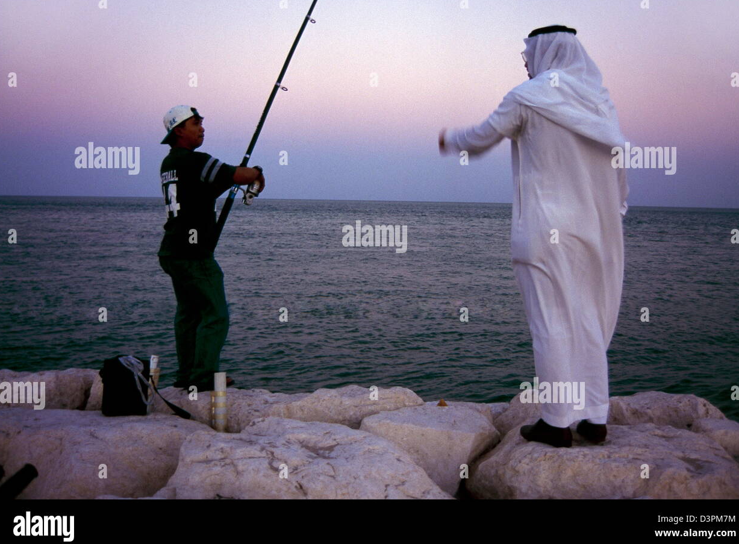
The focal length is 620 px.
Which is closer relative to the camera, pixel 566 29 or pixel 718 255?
pixel 566 29

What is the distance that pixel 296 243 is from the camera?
33926 millimetres

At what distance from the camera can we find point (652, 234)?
46.3 metres

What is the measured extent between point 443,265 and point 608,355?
43.0ft

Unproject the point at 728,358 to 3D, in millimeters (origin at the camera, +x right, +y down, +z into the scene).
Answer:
(6230, 1505, 10809)

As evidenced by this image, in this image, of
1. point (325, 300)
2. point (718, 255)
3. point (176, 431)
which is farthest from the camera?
point (718, 255)

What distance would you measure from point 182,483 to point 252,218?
2530 inches

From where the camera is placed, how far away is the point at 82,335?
38.0 feet

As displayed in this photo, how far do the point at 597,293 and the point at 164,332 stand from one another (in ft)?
32.5

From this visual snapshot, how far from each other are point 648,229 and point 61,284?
154 ft

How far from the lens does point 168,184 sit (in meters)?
4.54

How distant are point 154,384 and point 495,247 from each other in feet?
100

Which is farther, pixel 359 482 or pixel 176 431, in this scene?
pixel 176 431

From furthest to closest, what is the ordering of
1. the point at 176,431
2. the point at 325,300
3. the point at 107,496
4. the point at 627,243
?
1. the point at 627,243
2. the point at 325,300
3. the point at 176,431
4. the point at 107,496

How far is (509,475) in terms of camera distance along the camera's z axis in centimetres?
338

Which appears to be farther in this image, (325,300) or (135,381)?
(325,300)

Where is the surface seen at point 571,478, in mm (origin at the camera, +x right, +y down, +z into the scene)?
(1045, 1067, 3230)

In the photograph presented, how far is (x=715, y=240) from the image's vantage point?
139 feet

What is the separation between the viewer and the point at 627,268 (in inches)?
929

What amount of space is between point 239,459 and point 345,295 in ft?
42.8

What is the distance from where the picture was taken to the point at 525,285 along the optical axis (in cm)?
338

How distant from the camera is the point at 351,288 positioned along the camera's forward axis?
1748cm

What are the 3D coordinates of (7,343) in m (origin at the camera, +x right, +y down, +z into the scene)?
(-6.34, 1.26, 11.02)
